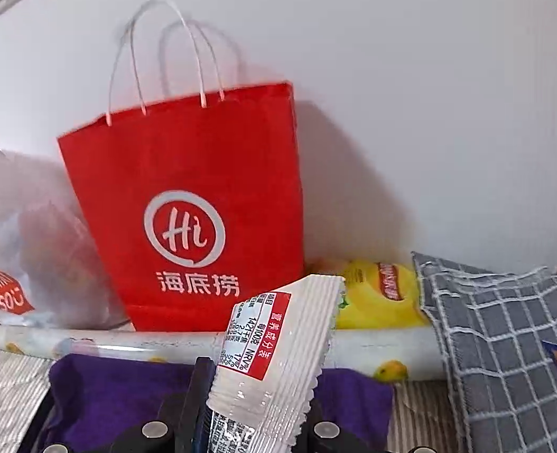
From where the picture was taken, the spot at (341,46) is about 12 in away.
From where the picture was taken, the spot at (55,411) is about 10 in away.
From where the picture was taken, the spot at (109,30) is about 11 in away.
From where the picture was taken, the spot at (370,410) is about 10 in away.
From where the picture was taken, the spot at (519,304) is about 12 in away.
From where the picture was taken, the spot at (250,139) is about 10 in away.
